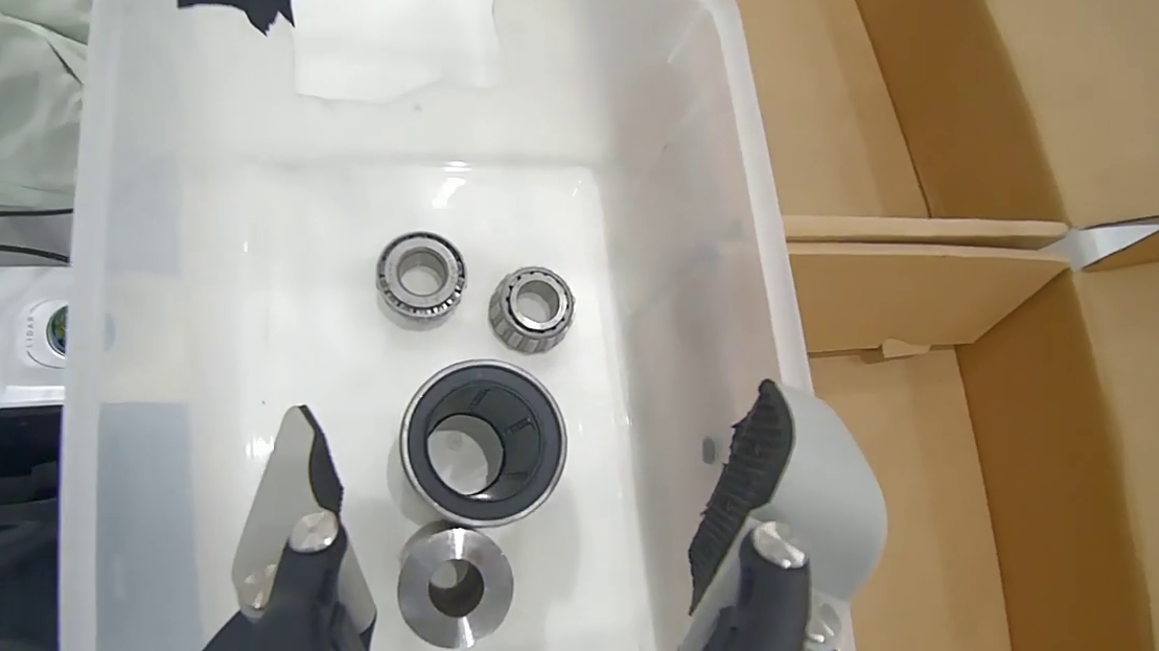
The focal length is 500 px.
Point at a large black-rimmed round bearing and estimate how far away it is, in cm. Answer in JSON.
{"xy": [496, 394], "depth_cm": 16.8}
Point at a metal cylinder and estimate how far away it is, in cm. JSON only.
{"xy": [455, 585], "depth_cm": 16.7}
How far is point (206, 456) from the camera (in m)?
0.199
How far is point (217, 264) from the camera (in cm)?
21.3
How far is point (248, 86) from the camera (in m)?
0.186
